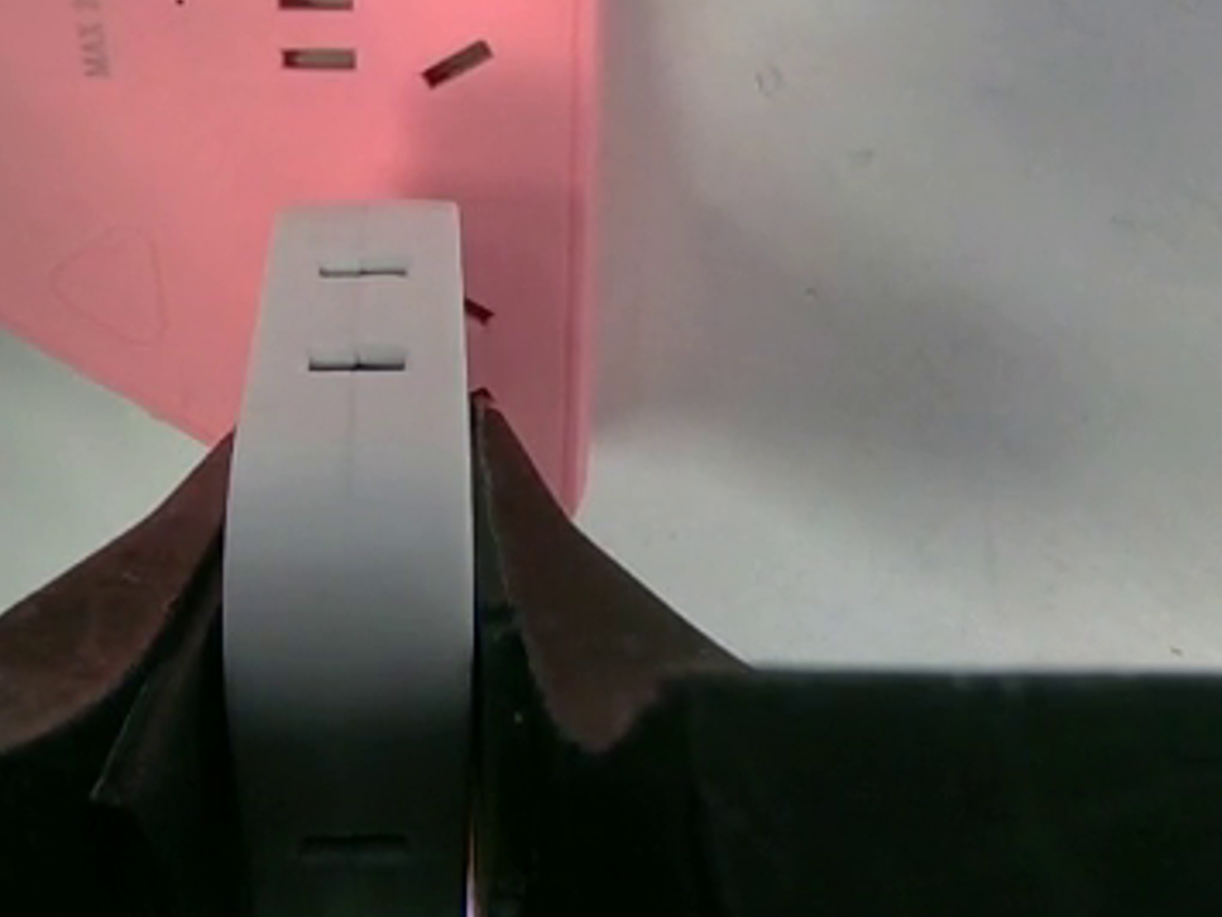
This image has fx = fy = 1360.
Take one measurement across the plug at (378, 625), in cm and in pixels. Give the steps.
Actual size ~ 1.6 cm
Edge pixels: (224, 625), (471, 625)
Apparent size = 471 - 224 = 247 px
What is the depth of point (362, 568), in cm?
9.0
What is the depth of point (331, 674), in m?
0.084
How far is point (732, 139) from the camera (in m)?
0.165
